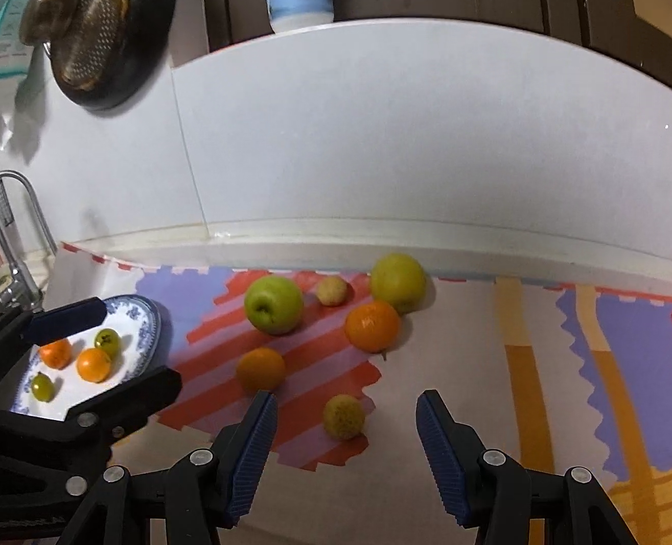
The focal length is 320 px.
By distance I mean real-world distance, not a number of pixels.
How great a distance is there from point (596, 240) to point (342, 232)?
25.7 cm

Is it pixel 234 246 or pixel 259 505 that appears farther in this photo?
pixel 234 246

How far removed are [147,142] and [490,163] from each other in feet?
1.164

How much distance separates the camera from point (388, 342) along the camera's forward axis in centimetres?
21.7

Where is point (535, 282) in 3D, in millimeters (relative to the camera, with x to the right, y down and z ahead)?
(189, 4, 258)

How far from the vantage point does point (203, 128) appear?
0.905 feet

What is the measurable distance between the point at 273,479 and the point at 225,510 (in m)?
0.117

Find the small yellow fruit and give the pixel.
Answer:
[344, 416]

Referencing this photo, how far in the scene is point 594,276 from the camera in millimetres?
235

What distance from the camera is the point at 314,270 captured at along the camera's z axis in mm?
318

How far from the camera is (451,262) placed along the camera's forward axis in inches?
10.83

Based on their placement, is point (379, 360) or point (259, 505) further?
point (379, 360)

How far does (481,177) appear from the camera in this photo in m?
0.242

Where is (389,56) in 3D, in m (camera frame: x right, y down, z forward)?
(0.040, -0.175, 0.206)

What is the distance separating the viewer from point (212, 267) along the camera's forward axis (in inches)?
13.80

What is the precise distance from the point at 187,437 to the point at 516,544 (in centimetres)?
20.9

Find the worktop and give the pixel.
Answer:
(373,512)

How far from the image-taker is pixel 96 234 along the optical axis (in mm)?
401

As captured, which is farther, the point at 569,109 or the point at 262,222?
the point at 262,222
